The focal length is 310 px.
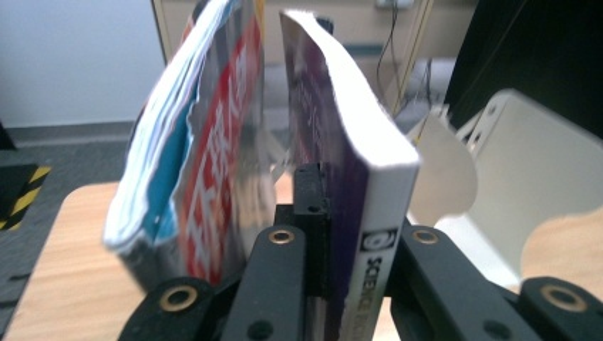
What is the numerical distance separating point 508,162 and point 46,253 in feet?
1.720

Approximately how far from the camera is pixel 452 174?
30.8 cm

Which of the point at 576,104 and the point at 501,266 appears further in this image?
the point at 576,104

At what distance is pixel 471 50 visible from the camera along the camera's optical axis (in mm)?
1312

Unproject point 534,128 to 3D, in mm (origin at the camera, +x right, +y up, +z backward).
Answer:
(241, 44, -318)

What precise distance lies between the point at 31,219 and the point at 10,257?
16.4 cm

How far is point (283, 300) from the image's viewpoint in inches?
2.08

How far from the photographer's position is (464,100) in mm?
1393

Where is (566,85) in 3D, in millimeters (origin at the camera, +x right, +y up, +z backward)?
(1052, 337, -1217)

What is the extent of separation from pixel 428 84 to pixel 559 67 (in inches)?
28.61

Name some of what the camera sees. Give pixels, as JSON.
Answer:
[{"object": "red-and-white cover", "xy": [214, 157]}]

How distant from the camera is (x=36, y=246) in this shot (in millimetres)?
1059

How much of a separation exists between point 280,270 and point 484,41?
1524mm

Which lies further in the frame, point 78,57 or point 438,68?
point 438,68

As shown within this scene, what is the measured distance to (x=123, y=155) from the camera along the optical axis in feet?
4.720

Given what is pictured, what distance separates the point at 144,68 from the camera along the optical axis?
133.4 cm

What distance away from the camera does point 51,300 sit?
0.297 meters

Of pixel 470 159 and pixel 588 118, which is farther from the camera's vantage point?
pixel 588 118
